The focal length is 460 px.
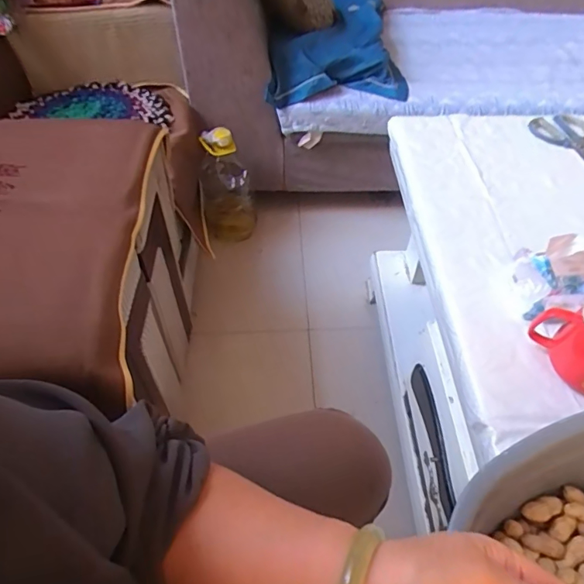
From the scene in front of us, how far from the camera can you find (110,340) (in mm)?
524

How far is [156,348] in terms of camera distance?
31.89 inches

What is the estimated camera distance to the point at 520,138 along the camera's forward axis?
0.904 metres

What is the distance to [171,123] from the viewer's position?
1.152 metres

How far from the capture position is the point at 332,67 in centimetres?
120.8

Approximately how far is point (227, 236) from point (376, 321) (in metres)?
0.556

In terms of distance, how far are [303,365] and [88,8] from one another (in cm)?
101.9

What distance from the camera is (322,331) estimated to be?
4.057ft

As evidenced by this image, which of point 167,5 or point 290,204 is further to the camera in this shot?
point 290,204

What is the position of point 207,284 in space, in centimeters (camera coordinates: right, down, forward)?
(-25.6, -2.2, 139.4)

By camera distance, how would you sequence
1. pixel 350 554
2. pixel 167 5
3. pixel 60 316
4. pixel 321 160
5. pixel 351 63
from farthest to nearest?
pixel 321 160, pixel 351 63, pixel 167 5, pixel 60 316, pixel 350 554

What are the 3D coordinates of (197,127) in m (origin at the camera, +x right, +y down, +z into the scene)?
(-0.251, -0.435, 1.211)

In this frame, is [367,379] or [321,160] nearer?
[367,379]

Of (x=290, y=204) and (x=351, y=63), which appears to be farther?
(x=290, y=204)

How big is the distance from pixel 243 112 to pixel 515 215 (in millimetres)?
781

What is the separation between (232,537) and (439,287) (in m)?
0.475

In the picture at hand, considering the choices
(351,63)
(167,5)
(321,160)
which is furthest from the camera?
(321,160)

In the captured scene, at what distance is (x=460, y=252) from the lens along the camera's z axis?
68.8 cm

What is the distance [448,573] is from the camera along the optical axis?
0.835ft

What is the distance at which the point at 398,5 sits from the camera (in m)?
1.615

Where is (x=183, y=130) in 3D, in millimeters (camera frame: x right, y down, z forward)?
(-276, -413, 1172)

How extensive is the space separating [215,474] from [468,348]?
1.260ft

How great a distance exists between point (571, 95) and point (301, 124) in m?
0.757
